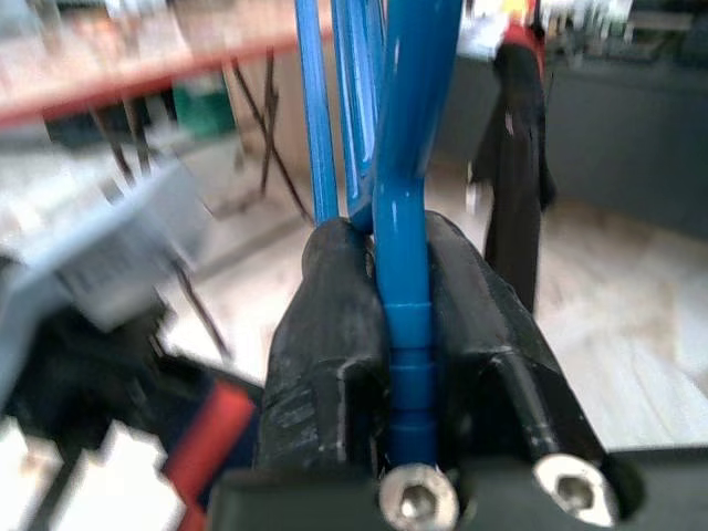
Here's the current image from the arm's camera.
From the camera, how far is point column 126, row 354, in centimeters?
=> Depth: 14.4 centimeters.
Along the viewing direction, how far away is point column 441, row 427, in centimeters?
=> Approximately 6.3 centimeters.
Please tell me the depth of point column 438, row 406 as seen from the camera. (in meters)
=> Close to 0.064 meters.
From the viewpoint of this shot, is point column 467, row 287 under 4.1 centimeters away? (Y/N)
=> N
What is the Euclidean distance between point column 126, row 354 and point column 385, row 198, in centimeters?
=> Roughly 11.6 centimeters in a straight line.
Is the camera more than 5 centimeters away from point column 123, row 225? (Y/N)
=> Y
